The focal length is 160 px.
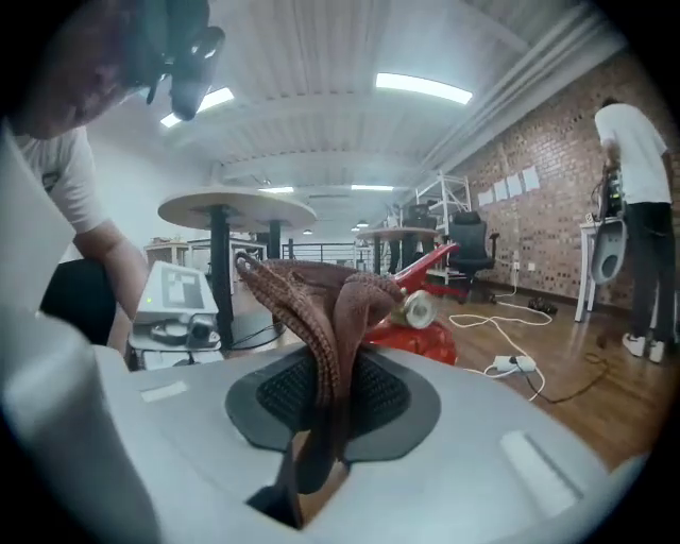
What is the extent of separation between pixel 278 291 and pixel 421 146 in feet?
13.71

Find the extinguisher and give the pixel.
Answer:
(424,324)

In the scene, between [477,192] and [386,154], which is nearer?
[477,192]

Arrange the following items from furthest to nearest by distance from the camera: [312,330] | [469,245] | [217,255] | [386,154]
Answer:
[386,154] → [469,245] → [217,255] → [312,330]

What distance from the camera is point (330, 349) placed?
0.270 ft

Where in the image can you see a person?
(632,214)

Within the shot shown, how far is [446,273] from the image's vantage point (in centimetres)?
236.4

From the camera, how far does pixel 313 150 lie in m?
3.17

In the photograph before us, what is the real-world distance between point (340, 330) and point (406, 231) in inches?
58.01

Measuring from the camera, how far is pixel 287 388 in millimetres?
69

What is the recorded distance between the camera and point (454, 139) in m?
2.09

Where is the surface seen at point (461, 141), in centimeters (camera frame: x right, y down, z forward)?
(223.6, -233.3, 206.0)

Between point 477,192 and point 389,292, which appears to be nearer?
point 389,292

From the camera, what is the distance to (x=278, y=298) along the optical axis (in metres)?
0.09

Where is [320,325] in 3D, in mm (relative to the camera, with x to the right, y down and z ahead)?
(-11, 31, 85)

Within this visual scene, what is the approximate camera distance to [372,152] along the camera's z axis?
127.02 inches

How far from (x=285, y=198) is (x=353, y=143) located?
11.202 feet

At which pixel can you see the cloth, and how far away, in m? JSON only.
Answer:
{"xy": [324, 309], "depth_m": 0.093}

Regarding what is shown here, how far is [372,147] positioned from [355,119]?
0.90 meters

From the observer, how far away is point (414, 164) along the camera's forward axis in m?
3.44
